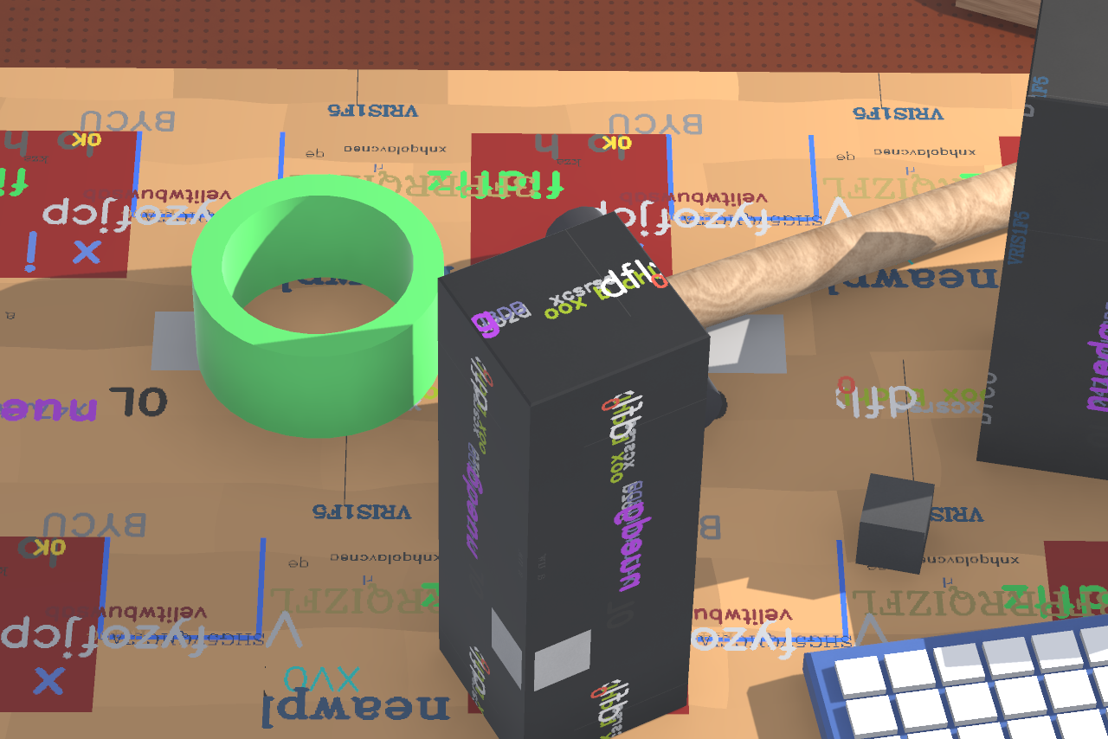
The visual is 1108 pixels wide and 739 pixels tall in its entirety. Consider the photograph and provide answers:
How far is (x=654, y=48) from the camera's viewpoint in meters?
2.762

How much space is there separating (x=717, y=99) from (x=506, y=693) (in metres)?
0.361

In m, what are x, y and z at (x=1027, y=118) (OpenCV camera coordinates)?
(0.172, -0.091, 1.564)

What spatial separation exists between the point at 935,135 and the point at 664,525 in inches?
14.04

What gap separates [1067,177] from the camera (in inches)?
62.27

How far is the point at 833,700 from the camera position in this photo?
5.269 ft

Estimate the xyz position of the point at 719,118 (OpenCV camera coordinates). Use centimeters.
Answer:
(7.1, -10.7, 183.3)

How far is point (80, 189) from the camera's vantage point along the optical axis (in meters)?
1.798

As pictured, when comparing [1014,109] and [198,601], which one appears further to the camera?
[1014,109]

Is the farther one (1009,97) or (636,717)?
(1009,97)

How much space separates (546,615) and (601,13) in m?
1.289

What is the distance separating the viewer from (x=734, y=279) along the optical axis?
173.6 centimetres

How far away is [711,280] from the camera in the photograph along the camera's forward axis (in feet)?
5.690

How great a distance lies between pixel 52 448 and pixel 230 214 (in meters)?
0.118

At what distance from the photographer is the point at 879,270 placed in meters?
1.775

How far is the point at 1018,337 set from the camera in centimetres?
164.8

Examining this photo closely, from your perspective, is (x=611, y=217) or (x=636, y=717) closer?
(x=611, y=217)
